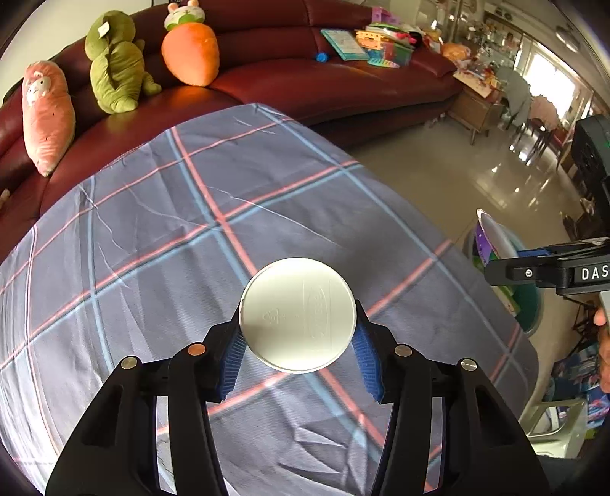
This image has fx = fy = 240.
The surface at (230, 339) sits 8.4cm from the camera.
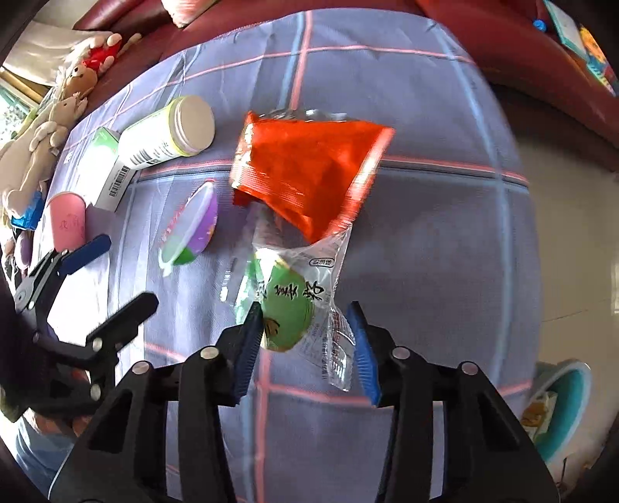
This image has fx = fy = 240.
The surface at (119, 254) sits 19.0cm from the camera.
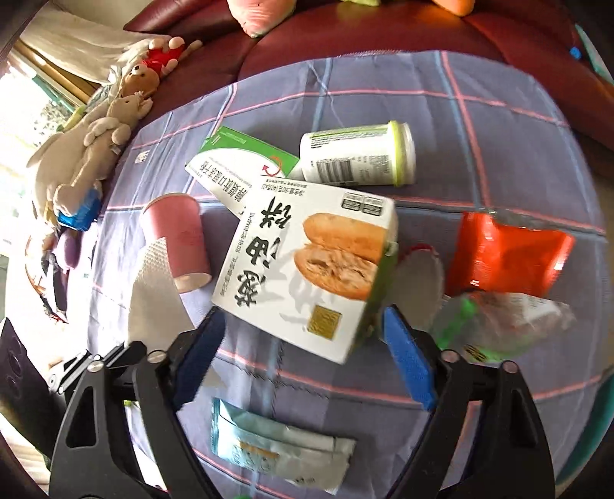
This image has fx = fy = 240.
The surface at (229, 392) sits 18.9cm from the camera.
